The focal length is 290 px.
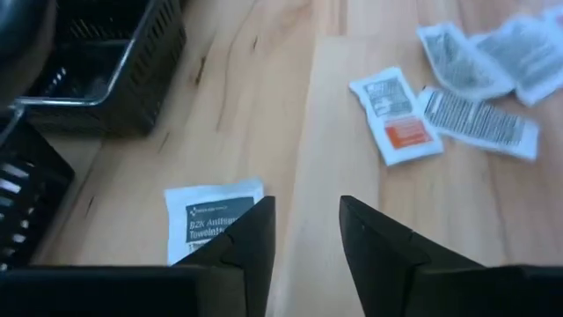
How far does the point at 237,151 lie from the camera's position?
169 millimetres

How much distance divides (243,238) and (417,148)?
116 mm

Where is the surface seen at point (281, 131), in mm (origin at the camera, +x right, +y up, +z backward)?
(-1, 18, -171)

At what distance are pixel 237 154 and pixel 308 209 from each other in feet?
0.176

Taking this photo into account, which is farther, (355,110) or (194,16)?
(194,16)

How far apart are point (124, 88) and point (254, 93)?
0.251 ft

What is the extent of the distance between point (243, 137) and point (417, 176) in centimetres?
10.0

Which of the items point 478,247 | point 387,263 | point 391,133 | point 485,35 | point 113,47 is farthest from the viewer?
point 113,47

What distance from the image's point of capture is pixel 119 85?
5.40 inches

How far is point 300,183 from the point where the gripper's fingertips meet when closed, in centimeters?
4.5

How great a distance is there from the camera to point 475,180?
5.54 inches

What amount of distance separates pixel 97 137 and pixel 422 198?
0.203 metres

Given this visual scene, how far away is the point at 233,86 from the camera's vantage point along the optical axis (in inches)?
7.61

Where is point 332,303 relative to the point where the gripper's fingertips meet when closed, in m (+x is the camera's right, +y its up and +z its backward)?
(0.011, -0.044, -0.016)

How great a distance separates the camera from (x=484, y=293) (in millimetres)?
40

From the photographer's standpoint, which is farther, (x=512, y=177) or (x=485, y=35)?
(x=485, y=35)

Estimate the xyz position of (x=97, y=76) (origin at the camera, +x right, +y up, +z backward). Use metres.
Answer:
(-0.143, 0.065, -0.217)

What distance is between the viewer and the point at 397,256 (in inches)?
2.52

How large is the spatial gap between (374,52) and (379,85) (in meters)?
0.031

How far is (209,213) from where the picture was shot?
0.504 ft

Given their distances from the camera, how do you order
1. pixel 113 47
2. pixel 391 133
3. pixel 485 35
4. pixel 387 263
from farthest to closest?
pixel 113 47 > pixel 485 35 > pixel 391 133 > pixel 387 263

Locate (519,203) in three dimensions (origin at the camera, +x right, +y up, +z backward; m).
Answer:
(0.111, -0.020, -0.133)

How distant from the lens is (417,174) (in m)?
0.146

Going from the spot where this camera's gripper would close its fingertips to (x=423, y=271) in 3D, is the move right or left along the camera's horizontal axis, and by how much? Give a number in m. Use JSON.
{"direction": "right", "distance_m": 0.017}

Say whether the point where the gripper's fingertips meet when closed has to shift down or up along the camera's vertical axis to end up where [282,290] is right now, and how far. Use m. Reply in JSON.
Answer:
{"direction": "down", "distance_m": 0.040}

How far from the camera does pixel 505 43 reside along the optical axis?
0.171 meters

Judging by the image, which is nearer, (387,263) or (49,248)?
(387,263)
